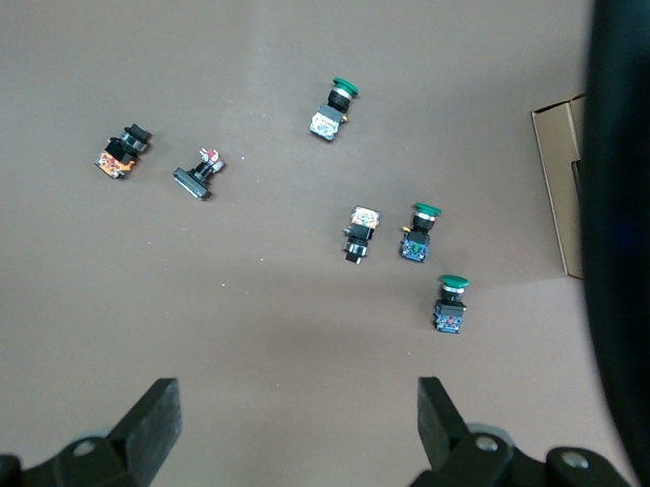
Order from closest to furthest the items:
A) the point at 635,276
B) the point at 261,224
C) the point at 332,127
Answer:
the point at 635,276 < the point at 332,127 < the point at 261,224

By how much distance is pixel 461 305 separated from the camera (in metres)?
0.57

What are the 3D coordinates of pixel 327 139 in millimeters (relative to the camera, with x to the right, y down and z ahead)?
(4, -144, 563)

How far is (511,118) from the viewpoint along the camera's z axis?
0.56 m

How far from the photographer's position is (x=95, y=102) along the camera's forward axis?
558 mm

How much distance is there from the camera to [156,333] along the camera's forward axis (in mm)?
594

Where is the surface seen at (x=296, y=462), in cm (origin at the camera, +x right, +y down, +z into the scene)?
(-4.4, 33.3, 61.6)

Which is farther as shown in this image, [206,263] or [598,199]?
[206,263]

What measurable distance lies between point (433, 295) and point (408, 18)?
0.38 meters

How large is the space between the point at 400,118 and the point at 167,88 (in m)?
0.32

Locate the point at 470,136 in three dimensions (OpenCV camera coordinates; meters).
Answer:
(0.202, -0.149, 0.563)

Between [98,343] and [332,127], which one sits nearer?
[332,127]

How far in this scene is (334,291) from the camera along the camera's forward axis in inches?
23.11

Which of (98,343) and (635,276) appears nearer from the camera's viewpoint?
(635,276)

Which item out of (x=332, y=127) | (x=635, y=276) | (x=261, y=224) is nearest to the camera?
(x=635, y=276)

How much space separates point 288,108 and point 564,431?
628mm

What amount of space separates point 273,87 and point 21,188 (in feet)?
1.26

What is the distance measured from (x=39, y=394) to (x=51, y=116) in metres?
0.41

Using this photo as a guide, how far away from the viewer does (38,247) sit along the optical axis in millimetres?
581

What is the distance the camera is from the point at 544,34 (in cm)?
54.7

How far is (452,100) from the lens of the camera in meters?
0.56

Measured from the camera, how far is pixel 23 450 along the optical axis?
0.61 meters

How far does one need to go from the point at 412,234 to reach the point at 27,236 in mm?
547
